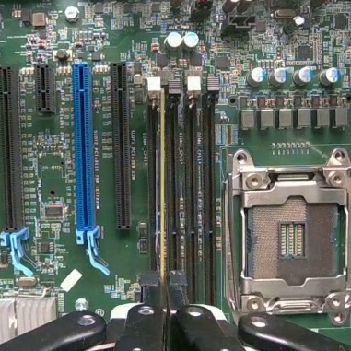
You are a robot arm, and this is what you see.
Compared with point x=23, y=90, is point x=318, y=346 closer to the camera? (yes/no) Yes.
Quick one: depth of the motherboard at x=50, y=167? 200 mm.
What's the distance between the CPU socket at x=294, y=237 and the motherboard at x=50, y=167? 145 mm.
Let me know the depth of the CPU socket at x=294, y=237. 217 mm.
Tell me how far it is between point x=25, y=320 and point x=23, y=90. 129 mm.
